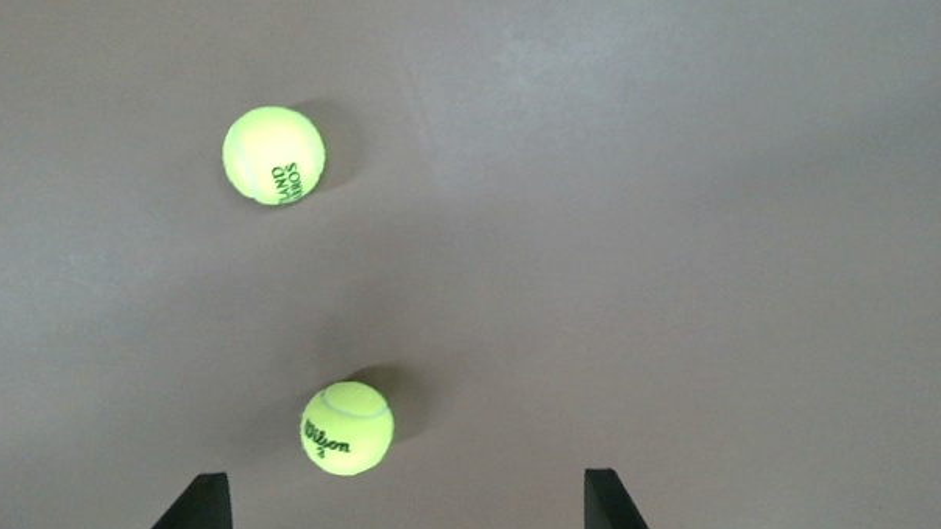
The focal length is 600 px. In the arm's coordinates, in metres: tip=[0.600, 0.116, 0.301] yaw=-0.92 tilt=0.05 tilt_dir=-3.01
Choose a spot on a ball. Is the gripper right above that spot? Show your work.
Ball: at (274, 145)
Spot straight below the gripper: (439, 277)
Error right in the image ≈ -0.102 m
Error up in the image ≈ 0.100 m
Image right, in the arm's axes = (cos(yaw), sin(yaw)) = (cos(-0.92), sin(-0.92)) = (0.606, -0.796)
Image up, in the arm's axes = (-sin(yaw), cos(yaw)) = (0.796, 0.606)
Move = error right × image right + error up × image up = -0.102 × (0.606, -0.796) + 0.100 × (0.796, 0.606) = (0.018, 0.142) m
Goal = tip + move = (0.600, 0.116) + (0.018, 0.142) = (0.618, 0.258) m
Length of the move = √(0.018² + 0.142²) = 0.143 m
Lined up (within 0.02 m)? 0.143 ≥ 0.02, so no
